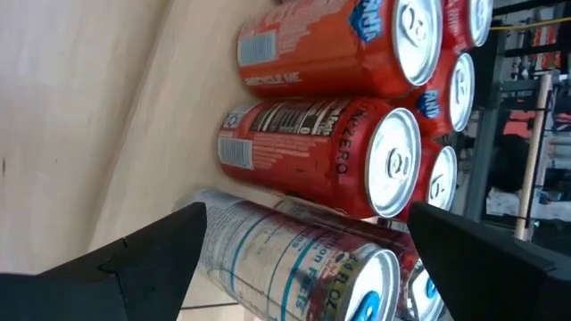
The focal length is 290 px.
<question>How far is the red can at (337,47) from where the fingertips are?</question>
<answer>My estimate: 8.3 centimeters.</answer>
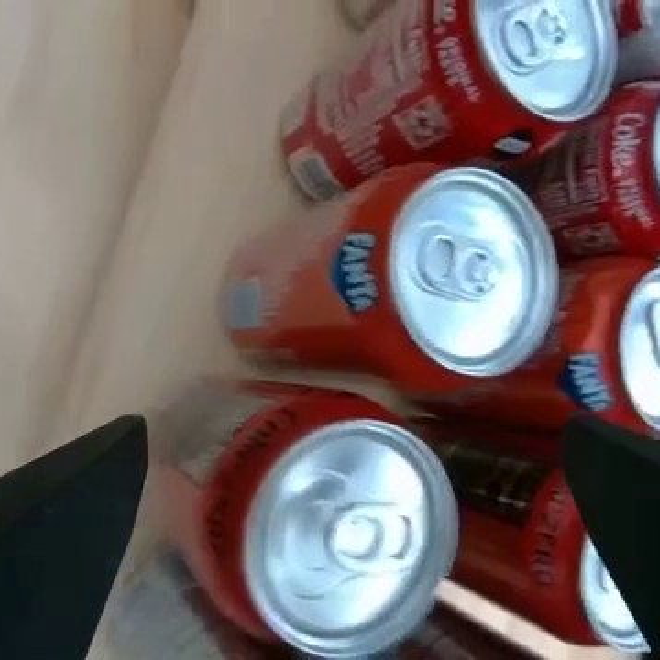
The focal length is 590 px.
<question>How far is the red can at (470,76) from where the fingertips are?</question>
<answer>My estimate: 10.9 centimeters.</answer>
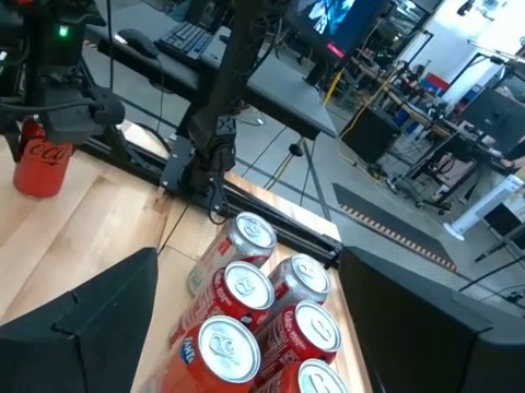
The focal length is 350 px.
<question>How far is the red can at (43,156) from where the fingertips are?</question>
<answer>My estimate: 43.5 centimeters.</answer>
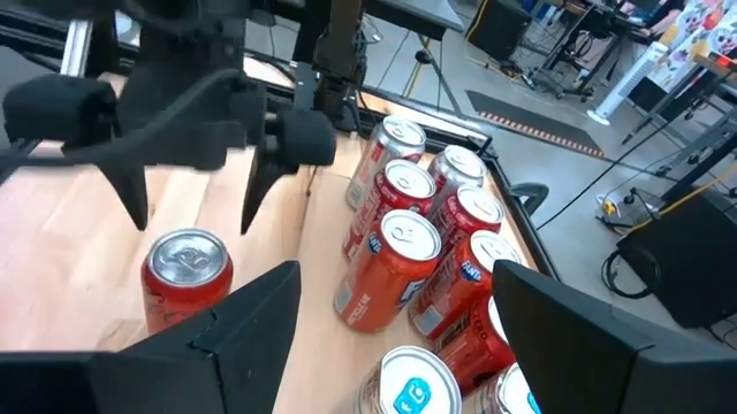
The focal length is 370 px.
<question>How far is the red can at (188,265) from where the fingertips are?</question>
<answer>My estimate: 21.9 centimeters.</answer>
